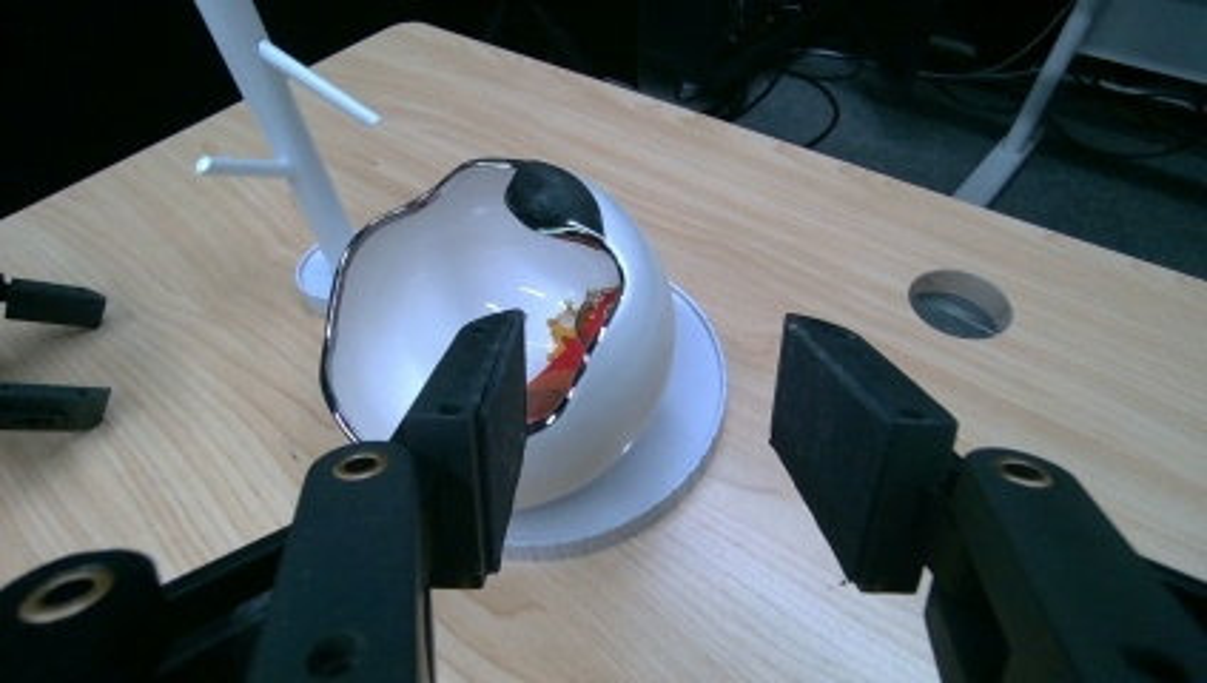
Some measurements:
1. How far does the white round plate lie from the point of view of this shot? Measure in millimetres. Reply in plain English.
I'd say 256 mm.
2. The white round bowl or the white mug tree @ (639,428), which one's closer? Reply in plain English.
Closer: the white mug tree
